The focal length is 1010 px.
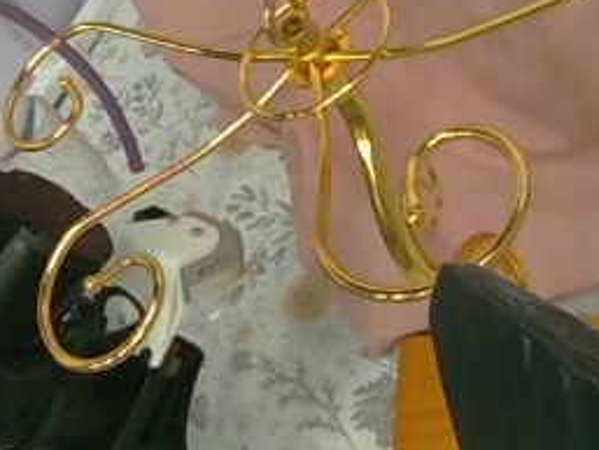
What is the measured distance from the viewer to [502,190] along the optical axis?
62.8cm

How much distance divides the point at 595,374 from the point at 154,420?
1.303 ft

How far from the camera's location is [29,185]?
15.65 inches

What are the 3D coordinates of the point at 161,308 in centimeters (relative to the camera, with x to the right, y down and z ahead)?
(-6.4, 3.8, 45.9)

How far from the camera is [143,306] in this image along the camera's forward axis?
0.462 m

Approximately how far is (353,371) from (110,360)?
0.841 feet

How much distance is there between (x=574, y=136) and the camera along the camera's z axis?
1.934 ft

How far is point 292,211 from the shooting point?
0.688 metres

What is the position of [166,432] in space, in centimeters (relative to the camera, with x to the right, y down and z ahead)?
(-6.7, 10.2, 49.9)

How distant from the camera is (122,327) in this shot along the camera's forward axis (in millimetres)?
461

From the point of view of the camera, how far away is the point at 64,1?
103.1cm

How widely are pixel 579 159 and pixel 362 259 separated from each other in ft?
0.450

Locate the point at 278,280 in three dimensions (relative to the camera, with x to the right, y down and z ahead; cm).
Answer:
(-1.8, 3.9, 72.5)

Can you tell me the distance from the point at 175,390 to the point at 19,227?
0.139 metres

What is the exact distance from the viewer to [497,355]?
0.129 m

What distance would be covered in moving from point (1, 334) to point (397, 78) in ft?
1.144

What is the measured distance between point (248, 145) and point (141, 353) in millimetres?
369

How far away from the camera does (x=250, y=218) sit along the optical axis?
0.773 meters
